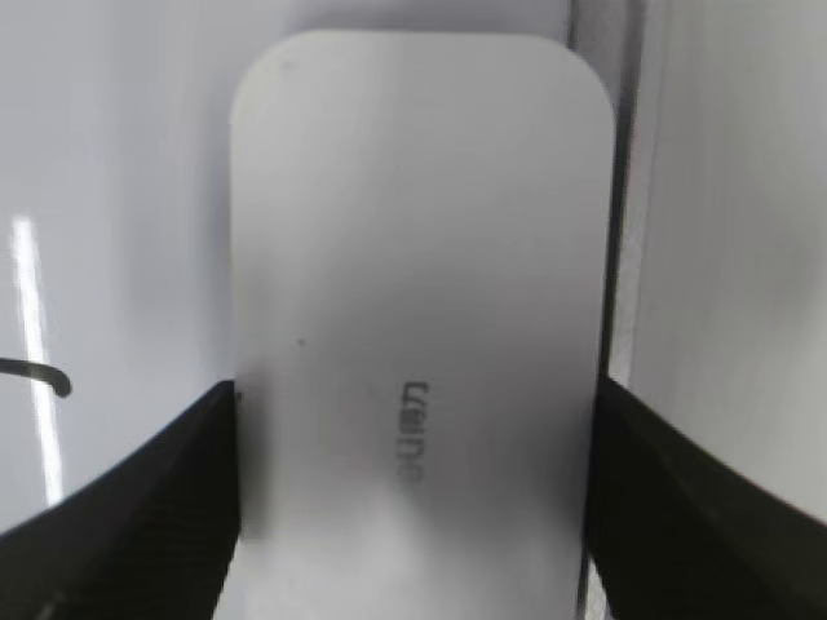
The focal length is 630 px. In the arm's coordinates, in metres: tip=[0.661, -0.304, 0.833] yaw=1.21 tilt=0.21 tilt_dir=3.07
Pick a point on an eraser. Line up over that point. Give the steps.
Eraser: pixel (416, 389)
Spot straight below the gripper: (410, 419)
Offset right in the picture ≈ 0.002 m
Offset up in the picture ≈ 0.011 m
Picture right, in the arm's axes = (cos(yaw), sin(yaw)) = (cos(1.21), sin(1.21)) = (0.353, 0.936)
Picture up, in the arm's axes = (-sin(yaw), cos(yaw)) = (-0.936, 0.353)
Move = offset right × picture right + offset up × picture up = 0.002 × (0.353, 0.936) + 0.011 × (-0.936, 0.353) = (-0.010, 0.006) m
Goal = tip + move = (0.661, -0.304) + (-0.010, 0.006) = (0.651, -0.298) m
Distance to move = √((-0.010)² + 0.006²) = 0.012 m
Lined up before moving (within 0.02 m)? 0.012 < 0.02, so yes
